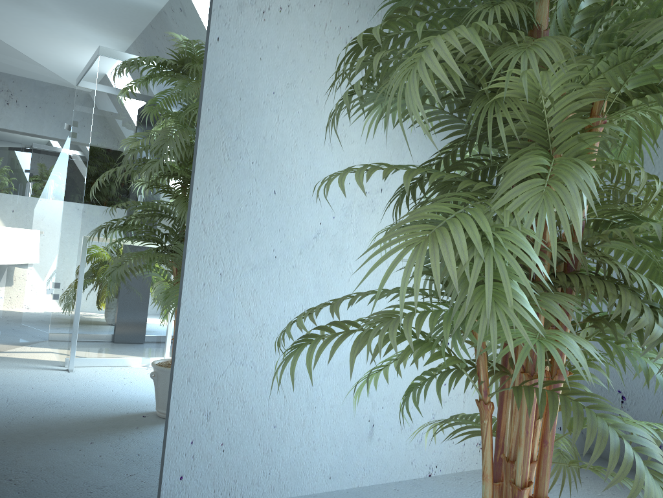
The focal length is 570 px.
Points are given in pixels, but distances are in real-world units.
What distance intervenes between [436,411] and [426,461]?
210 millimetres

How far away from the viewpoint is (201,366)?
6.16ft

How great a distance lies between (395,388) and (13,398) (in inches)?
53.2

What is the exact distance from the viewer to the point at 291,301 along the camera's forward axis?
2041mm

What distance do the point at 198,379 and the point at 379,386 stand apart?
74 cm

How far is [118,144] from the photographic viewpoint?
173 cm

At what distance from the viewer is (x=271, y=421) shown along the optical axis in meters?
2.02

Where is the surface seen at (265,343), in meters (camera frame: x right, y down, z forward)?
(-0.23, 0.33, 2.00)

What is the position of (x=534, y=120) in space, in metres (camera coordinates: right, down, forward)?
(0.35, -0.22, 1.00)

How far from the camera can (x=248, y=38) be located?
1.92 metres

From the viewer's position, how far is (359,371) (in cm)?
221

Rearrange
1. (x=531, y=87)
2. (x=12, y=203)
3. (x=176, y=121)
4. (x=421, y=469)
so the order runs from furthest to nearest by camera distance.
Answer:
(x=421, y=469)
(x=176, y=121)
(x=12, y=203)
(x=531, y=87)

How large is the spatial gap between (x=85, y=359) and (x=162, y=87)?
860 mm

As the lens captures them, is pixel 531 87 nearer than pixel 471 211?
No

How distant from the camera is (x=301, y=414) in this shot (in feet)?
6.83

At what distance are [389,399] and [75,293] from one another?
125 centimetres

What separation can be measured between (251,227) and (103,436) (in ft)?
2.61

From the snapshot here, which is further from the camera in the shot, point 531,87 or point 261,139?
point 261,139

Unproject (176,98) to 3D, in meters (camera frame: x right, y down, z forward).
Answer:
(-0.49, -0.48, 1.82)

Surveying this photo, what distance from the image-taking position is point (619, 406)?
8.62 feet

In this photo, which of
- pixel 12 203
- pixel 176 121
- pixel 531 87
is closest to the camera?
pixel 531 87

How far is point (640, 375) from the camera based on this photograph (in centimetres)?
243

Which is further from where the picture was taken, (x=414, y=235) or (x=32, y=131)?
(x=32, y=131)
